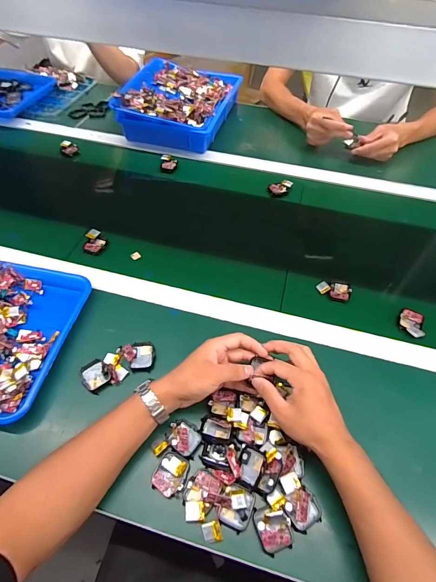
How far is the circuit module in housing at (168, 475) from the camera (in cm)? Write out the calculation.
Endpoints: (180, 456), (161, 494)
Real span ~ 5.4 cm
Span in the image = sqrt((180 - 161)**2 + (494 - 456)**2) = 42 px
Focal length ~ 340 px
Distance from the camera = focal length * real span / span in the image = 340 * 5.4 / 42 = 43.7 cm
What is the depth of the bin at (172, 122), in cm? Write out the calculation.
Endpoints: (113, 95), (226, 120)
Real span ~ 31.9 cm
Span in the image = sqrt((226 - 113)**2 + (120 - 95)**2) = 116 px
Distance from the camera = focal length * real span / span in the image = 340 * 31.9 / 116 = 93.5 cm
